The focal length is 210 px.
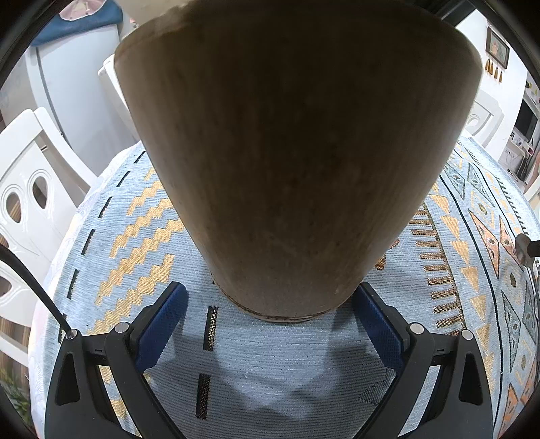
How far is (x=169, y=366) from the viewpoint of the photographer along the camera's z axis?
0.278 ft

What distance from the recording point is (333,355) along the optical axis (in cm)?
9.1

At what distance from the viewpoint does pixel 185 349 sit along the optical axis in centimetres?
9.2

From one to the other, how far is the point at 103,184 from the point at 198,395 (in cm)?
23.2

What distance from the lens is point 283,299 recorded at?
0.076 metres

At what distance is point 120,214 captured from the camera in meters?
0.150

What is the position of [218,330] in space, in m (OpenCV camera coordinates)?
(-0.026, 0.056, 0.100)

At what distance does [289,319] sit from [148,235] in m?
0.115

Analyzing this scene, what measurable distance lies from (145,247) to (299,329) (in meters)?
0.117

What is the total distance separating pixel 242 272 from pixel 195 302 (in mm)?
63

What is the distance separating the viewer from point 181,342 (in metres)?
0.095

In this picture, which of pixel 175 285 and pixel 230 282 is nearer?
pixel 230 282

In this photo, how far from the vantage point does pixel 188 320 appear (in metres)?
0.103

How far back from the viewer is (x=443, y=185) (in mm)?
169

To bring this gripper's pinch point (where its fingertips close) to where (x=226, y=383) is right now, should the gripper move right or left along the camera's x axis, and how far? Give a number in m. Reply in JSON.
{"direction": "left", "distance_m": 0.021}

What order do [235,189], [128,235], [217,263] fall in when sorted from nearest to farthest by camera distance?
[235,189] < [217,263] < [128,235]

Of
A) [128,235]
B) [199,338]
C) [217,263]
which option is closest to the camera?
[217,263]

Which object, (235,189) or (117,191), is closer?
(235,189)

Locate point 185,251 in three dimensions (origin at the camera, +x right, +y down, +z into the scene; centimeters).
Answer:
(-5.5, 1.7, 13.2)

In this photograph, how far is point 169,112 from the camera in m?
0.031

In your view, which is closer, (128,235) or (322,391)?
(322,391)

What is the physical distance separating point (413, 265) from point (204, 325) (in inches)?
5.52

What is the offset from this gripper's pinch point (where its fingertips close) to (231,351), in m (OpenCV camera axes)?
(-0.018, 0.031, -0.037)

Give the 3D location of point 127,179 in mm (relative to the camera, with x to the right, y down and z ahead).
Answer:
(-145, -48, 178)

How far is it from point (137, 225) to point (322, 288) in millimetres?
146

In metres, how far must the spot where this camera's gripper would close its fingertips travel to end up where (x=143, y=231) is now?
0.100

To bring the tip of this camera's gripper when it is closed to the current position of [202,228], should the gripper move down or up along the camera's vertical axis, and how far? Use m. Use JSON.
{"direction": "up", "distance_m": 0.034}
